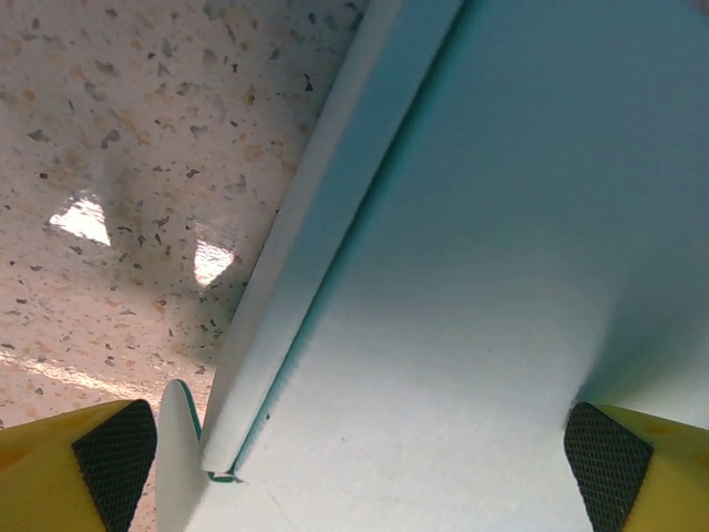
<question>What is the distance between the camera and the spot at 55,100 in centimeters? Digits only.</question>
<answer>8.4</answer>
<question>How far is the spot at 468,395 from where the picture was taken in centimeters? Digits only.</question>
<answer>8.2</answer>
<question>Say how far the spot at 223,399 is from the spot at 114,347. Give it in centimeters. Digits only.</question>
<answer>5.9</answer>
<question>Report the depth value at the spot at 328,321. Give it in centimeters. Digits only.</question>
<answer>6.9</answer>
<question>What distance is the spot at 223,399 from the camera at in centimeters? Digits only.</question>
<answer>7.6</answer>
